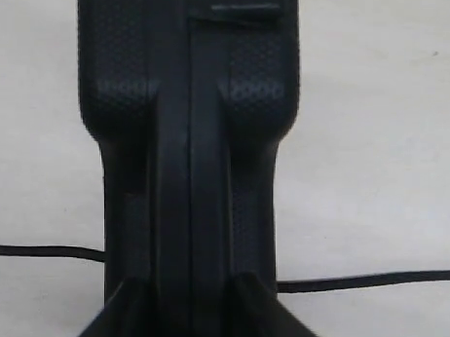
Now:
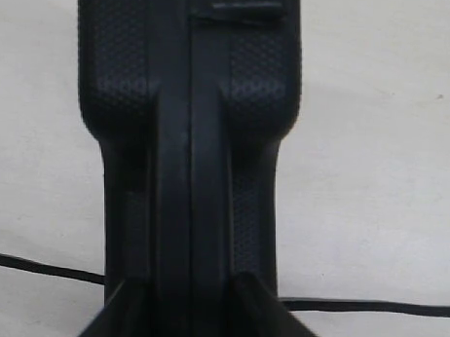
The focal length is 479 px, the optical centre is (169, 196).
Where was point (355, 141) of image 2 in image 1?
[345, 110]
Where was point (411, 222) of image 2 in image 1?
[405, 188]
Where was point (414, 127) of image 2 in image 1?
[404, 92]
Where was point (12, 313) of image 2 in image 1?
[12, 296]
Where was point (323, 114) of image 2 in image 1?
[313, 84]
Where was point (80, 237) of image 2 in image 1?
[76, 218]
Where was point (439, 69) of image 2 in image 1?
[426, 34]
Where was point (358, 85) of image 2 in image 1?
[346, 54]
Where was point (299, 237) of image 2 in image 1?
[294, 208]
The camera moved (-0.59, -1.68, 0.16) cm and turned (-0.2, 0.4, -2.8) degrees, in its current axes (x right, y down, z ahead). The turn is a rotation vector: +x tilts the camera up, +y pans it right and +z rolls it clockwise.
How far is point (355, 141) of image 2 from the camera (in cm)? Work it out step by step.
In image 1: (345, 110)
Lens distortion: small
Corrected for the turn = (345, 110) rotated by (0.2, -0.4, 2.8) degrees = (345, 117)
Parallax in y = 117 − 141 = -24 px
Pixels from centre = 117 − 196 = -79 px
Depth = (focal length × move down − pixels from centre × move ahead) / parallax = (479 × (-1.68) − (-79) × 0.16) / (-24) = (-804.72 − (-12.64)) / (-24) = -792.08 / (-24) = 33.0 cm
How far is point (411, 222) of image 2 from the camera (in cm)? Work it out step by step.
In image 1: (405, 188)
Lens distortion: small
Corrected for the turn = (405, 188) rotated by (0.2, -0.4, 2.8) degrees = (401, 198)
Parallax in y = 198 − 222 = -24 px
Pixels from centre = 198 − 196 = 2 px
Depth = (focal length × move down − pixels from centre × move ahead) / parallax = (479 × (-1.68) − 2 × 0.16) / (-24) = (-804.72 − 0.32) / (-24) = -805.04 / (-24) = 33.5 cm
